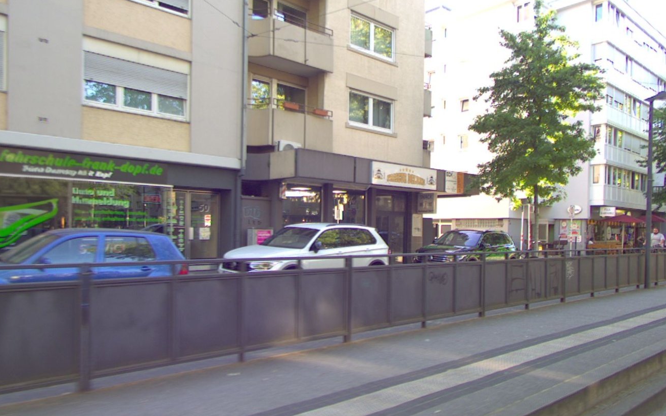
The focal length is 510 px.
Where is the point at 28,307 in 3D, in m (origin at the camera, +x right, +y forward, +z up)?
(-2.16, 3.45, -0.68)

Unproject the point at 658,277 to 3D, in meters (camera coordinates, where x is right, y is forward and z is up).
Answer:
(8.20, 13.31, -1.72)

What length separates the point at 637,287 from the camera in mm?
11876

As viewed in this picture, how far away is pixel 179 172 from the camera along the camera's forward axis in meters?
13.9

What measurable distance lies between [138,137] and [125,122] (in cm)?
47

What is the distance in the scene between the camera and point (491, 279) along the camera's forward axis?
777 cm

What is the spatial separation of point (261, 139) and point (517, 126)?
31.8 ft

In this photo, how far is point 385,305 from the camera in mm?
6117

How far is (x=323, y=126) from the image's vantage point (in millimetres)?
17177

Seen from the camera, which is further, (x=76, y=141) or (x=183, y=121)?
(x=183, y=121)

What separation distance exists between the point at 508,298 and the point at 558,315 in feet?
2.65

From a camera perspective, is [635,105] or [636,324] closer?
[636,324]

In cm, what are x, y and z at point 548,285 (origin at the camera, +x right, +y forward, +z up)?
(374, 904, -130)

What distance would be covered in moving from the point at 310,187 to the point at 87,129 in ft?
29.2

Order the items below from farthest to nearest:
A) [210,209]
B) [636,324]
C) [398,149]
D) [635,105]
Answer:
1. [635,105]
2. [398,149]
3. [210,209]
4. [636,324]

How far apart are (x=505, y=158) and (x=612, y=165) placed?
20.1m

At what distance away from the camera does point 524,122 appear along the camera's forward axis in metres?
19.4

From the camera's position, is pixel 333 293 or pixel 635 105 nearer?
pixel 333 293

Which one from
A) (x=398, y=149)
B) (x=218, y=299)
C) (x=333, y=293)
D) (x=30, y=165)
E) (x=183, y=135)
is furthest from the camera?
(x=398, y=149)

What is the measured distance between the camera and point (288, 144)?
15697 millimetres

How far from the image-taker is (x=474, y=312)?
7.84 m

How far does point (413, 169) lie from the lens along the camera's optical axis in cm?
1786

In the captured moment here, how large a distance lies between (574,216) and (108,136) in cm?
3288
